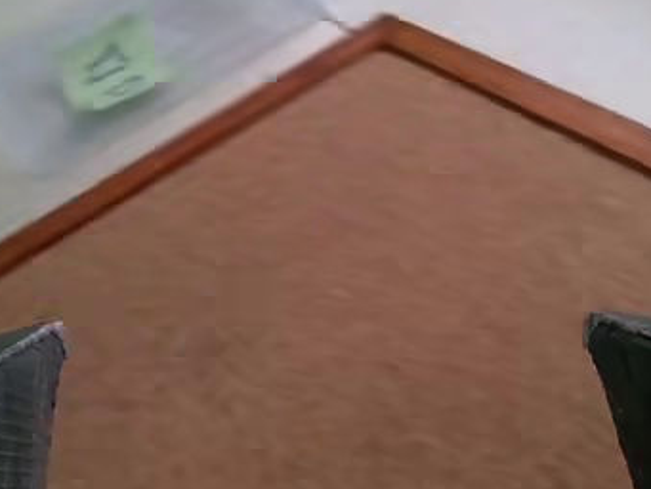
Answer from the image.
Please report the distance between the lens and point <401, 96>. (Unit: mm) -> 327 millimetres
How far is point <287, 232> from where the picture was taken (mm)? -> 280 millimetres
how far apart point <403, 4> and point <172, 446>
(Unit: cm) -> 24.8 centimetres
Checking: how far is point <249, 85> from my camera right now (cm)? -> 35.5 centimetres
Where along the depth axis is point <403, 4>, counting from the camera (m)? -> 0.374 metres
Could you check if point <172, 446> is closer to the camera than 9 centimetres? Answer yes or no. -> no
